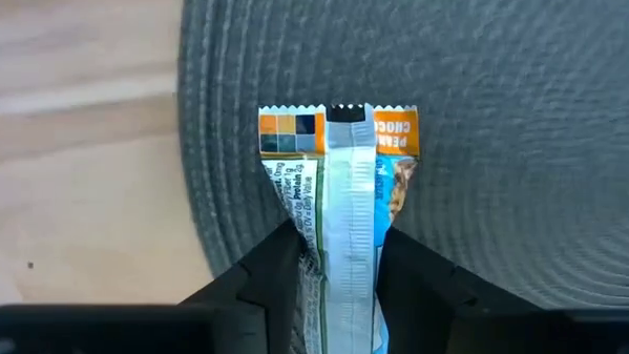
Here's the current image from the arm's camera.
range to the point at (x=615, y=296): 15.1 centimeters
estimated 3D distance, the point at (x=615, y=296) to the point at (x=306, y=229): 15.4 centimeters
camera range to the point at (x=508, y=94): 11.2 centimeters
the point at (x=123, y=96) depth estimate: 10.3 centimeters
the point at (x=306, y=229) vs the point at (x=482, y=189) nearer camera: the point at (x=306, y=229)
